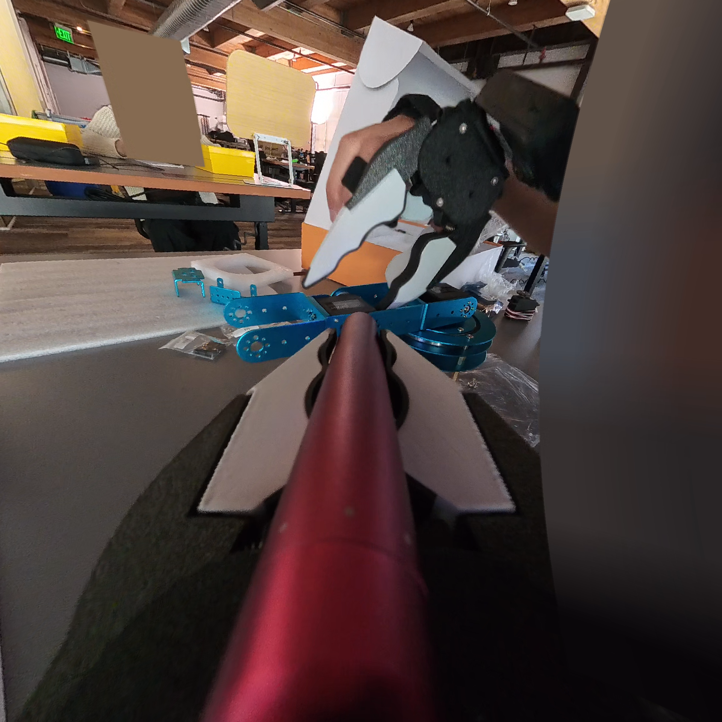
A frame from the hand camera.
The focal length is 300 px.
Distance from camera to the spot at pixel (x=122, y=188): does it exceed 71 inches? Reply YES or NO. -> NO
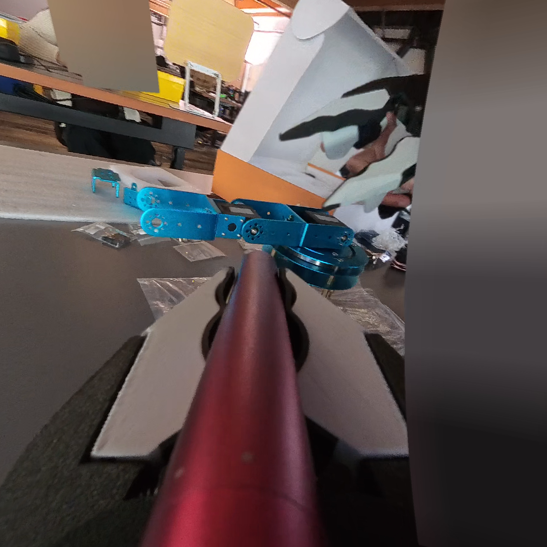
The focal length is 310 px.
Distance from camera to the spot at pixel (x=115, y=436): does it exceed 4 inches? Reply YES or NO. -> NO
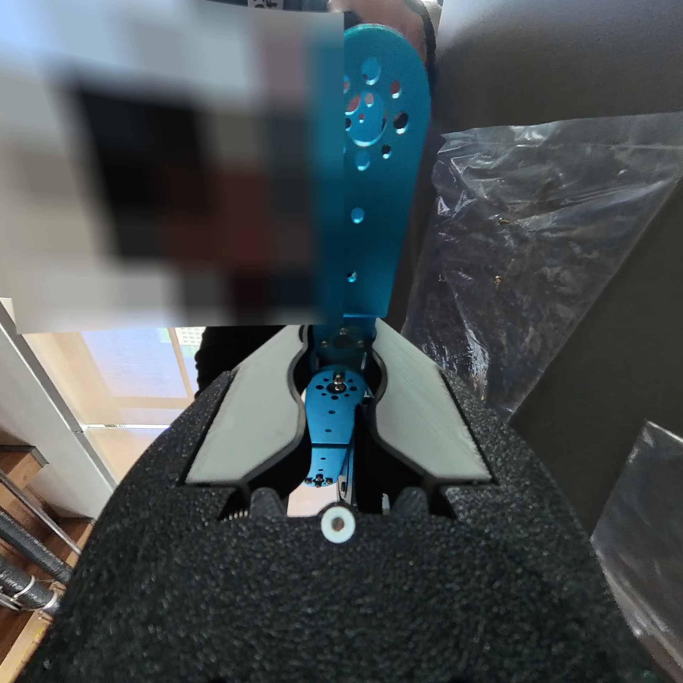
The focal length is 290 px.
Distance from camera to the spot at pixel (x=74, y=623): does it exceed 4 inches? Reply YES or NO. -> NO
